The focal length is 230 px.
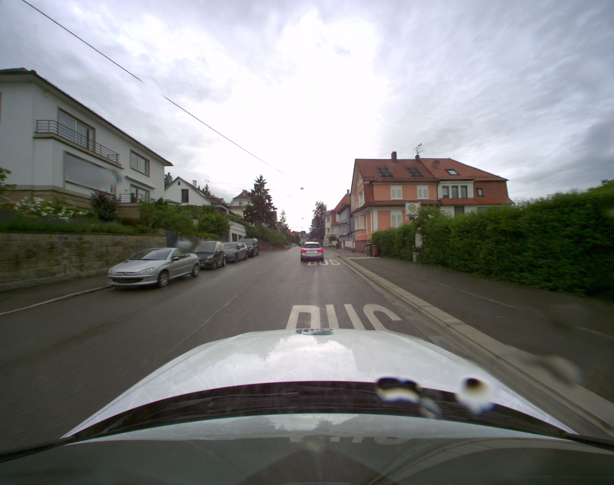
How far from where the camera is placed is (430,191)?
28418mm

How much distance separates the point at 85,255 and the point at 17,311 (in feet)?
18.0

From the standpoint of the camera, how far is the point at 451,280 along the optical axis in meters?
7.43

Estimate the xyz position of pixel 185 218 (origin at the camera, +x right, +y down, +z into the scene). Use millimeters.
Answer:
(-10351, -1799, 18900)

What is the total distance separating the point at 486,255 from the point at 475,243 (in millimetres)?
677

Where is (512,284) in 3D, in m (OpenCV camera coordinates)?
(5.63, 1.20, 6.44)

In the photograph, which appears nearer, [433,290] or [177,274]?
[433,290]

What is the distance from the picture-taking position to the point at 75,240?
945cm

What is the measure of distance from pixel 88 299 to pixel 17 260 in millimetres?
3662

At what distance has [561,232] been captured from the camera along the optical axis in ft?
17.3

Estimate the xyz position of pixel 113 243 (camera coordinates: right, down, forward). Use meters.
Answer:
(-9.77, 0.11, 11.36)

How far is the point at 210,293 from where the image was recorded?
688cm

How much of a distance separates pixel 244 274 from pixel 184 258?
2589 mm

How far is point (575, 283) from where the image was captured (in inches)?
204

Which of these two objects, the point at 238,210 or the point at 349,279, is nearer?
the point at 349,279

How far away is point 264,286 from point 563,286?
7984mm

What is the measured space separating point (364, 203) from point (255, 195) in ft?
78.3

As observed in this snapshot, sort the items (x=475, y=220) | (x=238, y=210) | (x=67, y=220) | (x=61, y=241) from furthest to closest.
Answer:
(x=238, y=210), (x=67, y=220), (x=61, y=241), (x=475, y=220)

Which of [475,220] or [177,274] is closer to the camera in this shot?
[475,220]

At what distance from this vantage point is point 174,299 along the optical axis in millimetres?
6319

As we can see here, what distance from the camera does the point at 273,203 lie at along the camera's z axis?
155 feet

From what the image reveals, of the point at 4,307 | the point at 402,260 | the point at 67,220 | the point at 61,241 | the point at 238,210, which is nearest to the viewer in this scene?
the point at 4,307

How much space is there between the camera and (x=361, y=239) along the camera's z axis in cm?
3098
